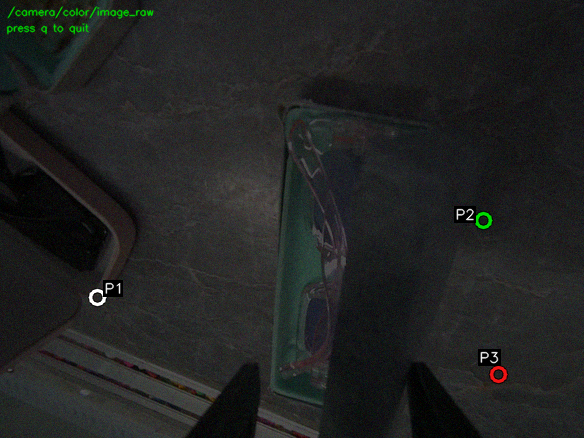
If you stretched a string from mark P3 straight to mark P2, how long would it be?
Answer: They're about 90mm apart.
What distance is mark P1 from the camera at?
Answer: Approximately 225mm.
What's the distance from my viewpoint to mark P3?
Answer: 145mm from the camera.
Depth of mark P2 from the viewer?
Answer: Approximately 120mm.
